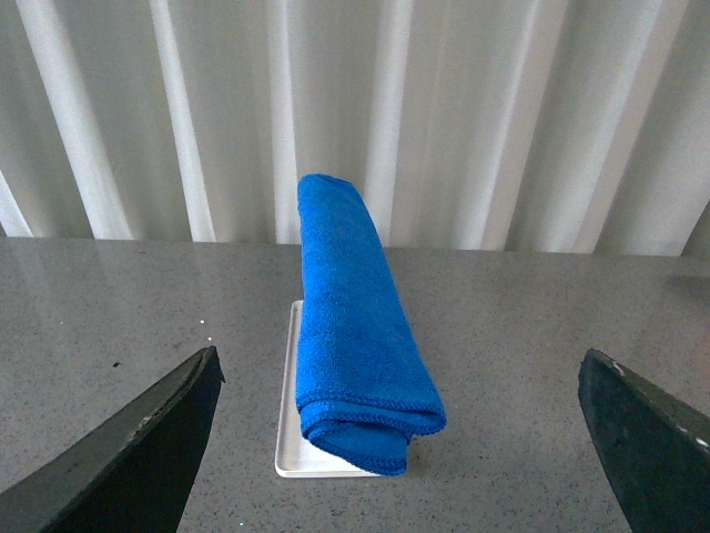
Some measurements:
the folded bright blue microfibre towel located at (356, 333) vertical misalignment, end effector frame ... 5in down
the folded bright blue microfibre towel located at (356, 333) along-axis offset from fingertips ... 7in
